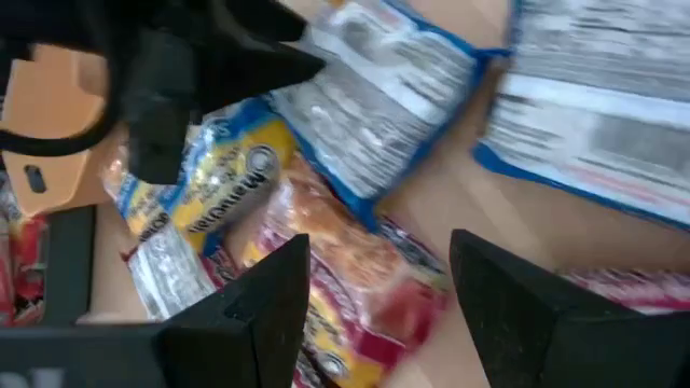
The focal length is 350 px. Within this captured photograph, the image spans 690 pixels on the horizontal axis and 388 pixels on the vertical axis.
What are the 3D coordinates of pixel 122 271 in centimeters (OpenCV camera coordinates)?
(-26.2, 9.0, 41.0)

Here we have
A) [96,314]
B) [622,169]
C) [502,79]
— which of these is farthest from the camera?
[96,314]

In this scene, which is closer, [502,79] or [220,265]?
[502,79]

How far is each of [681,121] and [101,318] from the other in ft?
1.856

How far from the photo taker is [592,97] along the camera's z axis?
13.1cm

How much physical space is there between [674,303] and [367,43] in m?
0.169

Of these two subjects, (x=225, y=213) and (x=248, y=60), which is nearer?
(x=248, y=60)

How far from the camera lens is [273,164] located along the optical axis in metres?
0.229

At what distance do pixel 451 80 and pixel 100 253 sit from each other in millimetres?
475

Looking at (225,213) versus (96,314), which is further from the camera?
(96,314)

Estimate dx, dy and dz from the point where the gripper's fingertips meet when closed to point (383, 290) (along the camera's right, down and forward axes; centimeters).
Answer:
(1.0, 3.1, 7.3)

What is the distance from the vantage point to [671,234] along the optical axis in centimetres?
14.0

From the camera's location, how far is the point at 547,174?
14.1 centimetres

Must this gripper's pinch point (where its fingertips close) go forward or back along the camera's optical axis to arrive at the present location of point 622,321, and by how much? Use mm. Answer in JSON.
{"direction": "back", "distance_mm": 59}

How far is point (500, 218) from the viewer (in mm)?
176

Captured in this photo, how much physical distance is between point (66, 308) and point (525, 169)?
54.0 cm

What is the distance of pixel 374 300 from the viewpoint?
0.182 meters

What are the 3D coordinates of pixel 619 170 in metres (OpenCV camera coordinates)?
(0.101, -0.009, 0.127)

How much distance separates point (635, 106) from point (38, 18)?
0.244 m

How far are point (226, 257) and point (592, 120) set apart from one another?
0.257m

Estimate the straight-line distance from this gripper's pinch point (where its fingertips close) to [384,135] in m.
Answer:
0.088

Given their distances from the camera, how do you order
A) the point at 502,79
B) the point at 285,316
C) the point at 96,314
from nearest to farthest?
the point at 285,316 < the point at 502,79 < the point at 96,314

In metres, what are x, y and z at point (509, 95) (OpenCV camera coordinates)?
(0.071, -0.043, 0.150)

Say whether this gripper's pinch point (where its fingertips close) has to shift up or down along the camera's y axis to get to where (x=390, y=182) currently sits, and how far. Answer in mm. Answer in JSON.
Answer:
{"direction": "up", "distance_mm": 25}

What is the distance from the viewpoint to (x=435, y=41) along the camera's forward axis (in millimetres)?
165

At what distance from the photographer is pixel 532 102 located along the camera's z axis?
14.4 cm

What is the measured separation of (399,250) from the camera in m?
0.187
